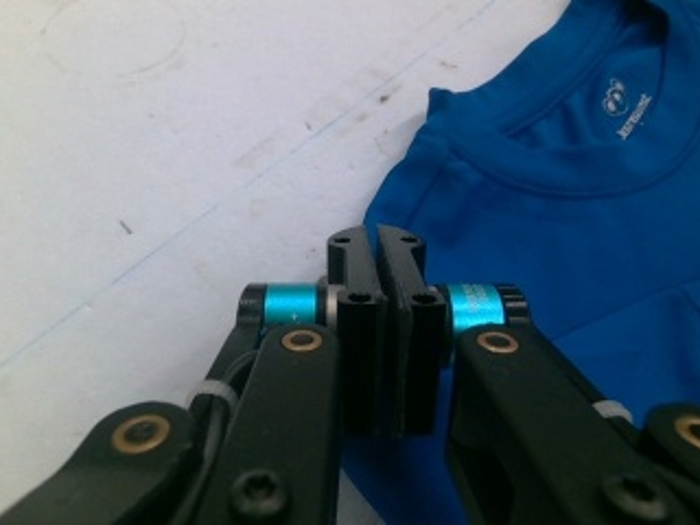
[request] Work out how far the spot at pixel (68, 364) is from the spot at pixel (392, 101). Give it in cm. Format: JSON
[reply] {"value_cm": 12.8}
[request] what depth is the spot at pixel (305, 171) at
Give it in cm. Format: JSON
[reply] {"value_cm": 14.7}
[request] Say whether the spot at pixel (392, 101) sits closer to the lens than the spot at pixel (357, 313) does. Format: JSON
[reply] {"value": false}
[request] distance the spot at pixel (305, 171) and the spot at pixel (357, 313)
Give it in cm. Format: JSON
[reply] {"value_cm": 7.4}
